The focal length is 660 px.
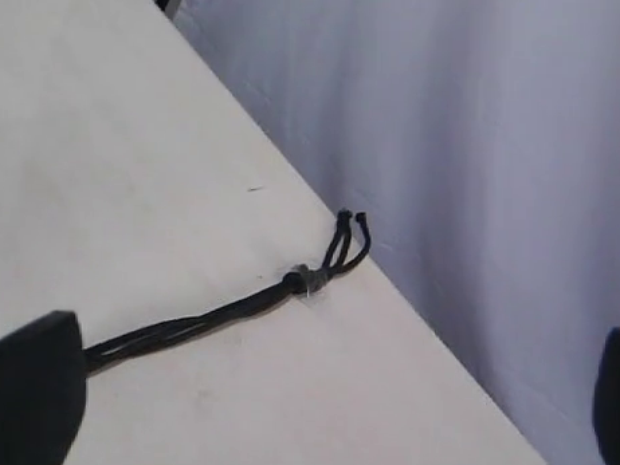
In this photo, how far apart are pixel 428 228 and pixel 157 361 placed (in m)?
0.615

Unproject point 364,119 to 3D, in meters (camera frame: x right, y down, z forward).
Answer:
(0.090, -0.186, 1.083)

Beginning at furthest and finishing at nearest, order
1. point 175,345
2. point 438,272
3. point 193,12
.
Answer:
1. point 193,12
2. point 438,272
3. point 175,345

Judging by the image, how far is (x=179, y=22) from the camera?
1328 millimetres

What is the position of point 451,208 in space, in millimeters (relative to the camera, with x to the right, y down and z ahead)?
(220, -38, 1022)

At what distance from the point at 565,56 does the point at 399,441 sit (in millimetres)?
544

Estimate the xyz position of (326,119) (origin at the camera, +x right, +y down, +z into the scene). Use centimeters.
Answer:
(2.9, -19.5, 113.4)

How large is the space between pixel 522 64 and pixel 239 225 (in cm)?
47.7

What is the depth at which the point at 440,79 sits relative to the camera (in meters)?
0.973

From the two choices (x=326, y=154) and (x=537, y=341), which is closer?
(x=537, y=341)

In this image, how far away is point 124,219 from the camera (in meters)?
0.606

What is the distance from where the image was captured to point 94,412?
49.4cm

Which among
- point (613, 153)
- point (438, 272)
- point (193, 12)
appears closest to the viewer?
point (613, 153)

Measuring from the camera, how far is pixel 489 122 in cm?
94.4

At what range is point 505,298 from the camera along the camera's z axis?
1.006 meters

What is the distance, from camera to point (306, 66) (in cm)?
113.0

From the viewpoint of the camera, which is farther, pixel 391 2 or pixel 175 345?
pixel 391 2

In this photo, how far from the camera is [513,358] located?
1.023 m

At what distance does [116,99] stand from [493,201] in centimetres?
56.1

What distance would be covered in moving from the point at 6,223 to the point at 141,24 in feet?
1.110

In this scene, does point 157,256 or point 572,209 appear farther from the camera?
point 572,209

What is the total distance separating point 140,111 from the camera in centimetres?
69.6

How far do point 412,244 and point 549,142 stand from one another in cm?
28.6
